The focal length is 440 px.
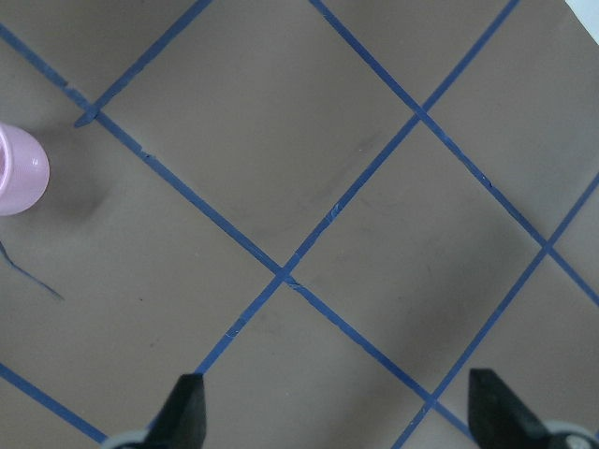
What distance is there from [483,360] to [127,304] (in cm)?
41.4

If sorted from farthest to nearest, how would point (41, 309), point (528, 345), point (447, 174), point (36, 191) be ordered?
point (528, 345), point (447, 174), point (41, 309), point (36, 191)

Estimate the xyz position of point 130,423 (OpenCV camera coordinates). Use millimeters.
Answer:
(-172, 201, 438)

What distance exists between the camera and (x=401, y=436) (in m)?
0.51

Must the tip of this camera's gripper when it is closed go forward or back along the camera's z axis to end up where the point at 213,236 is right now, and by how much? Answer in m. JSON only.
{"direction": "forward", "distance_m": 0.287}

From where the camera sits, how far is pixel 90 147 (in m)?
0.42

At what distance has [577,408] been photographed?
0.56m

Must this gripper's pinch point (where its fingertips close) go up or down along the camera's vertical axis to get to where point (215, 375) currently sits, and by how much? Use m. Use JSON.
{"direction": "down", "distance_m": 0.100}

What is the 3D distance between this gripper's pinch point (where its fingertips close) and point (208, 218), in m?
0.31

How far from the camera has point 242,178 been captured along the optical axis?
1.478ft

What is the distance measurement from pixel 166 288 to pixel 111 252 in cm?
6.3

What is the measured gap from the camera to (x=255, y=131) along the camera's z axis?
45.1 centimetres

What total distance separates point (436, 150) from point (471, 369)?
0.27 m

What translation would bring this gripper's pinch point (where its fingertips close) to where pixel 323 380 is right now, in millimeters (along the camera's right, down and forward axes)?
(13, 115, 323)

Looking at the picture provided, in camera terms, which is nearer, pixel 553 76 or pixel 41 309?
pixel 41 309

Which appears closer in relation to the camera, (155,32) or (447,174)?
(155,32)

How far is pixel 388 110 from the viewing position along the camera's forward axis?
483 mm

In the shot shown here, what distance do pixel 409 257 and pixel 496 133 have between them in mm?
182

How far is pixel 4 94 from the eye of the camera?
0.40 m

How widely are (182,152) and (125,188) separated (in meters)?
0.07

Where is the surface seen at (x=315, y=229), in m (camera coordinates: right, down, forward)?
(0.016, 0.006, 0.472)

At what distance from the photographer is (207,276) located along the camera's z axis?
1.469 ft

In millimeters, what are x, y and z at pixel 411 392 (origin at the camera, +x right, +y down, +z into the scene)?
(128, 196, 508)

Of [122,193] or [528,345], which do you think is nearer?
[122,193]

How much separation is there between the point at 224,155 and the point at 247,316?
170 millimetres

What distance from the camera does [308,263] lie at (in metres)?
0.47

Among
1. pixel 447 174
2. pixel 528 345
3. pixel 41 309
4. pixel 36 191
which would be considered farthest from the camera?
pixel 528 345
